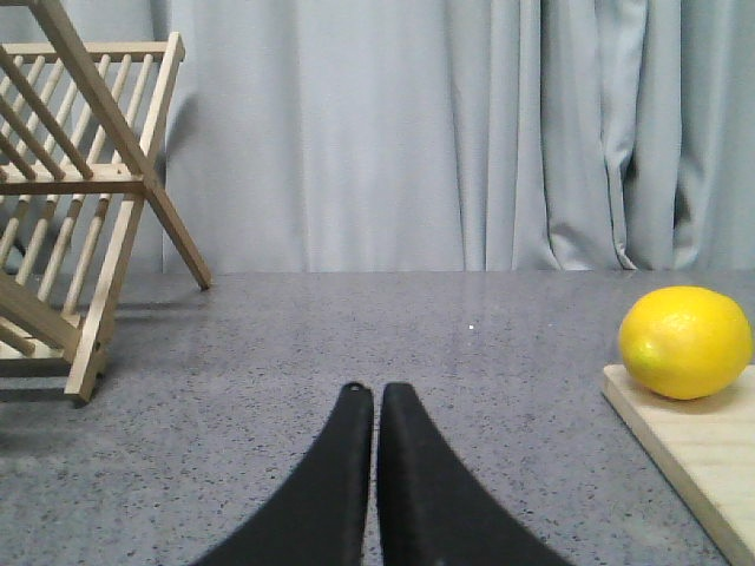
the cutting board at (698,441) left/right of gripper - Right
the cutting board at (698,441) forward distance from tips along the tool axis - 6.0 inches
